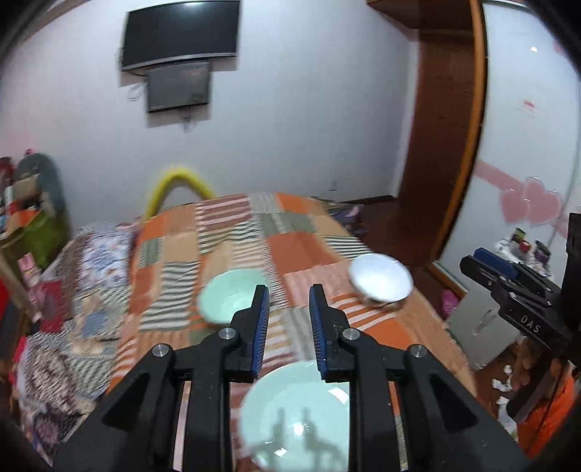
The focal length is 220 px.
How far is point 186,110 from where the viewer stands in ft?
3.651

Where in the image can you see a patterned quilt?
(91, 272)

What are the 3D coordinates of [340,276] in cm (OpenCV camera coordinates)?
(11.5, 9.5, 50.2)

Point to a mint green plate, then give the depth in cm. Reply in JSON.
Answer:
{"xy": [294, 418], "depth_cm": 24.1}

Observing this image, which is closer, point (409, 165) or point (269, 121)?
point (269, 121)

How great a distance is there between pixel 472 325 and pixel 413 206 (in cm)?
162.9

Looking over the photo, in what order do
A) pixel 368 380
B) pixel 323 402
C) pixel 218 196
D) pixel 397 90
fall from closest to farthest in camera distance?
1. pixel 368 380
2. pixel 323 402
3. pixel 218 196
4. pixel 397 90

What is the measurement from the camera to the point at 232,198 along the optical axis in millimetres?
826

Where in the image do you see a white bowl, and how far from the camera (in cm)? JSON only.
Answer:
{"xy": [380, 281], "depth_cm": 48.9}

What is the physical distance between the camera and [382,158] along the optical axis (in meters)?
2.066

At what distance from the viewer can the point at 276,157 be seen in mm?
1570

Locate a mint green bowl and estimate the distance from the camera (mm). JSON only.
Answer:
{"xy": [227, 298], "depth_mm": 448}

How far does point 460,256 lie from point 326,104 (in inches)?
57.65

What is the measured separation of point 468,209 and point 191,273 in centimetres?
147.6

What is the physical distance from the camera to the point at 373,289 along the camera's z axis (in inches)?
18.55

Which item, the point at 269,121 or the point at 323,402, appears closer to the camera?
the point at 323,402

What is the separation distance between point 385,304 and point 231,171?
1359 millimetres

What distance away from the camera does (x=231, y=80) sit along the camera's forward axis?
3.699 ft

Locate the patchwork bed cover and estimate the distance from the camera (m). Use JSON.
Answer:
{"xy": [291, 247], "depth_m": 0.626}

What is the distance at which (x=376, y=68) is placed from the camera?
1462 millimetres

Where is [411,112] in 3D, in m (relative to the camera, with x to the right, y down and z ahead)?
(1.236, -1.259, 1.804)

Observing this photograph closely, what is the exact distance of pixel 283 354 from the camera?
33.9cm
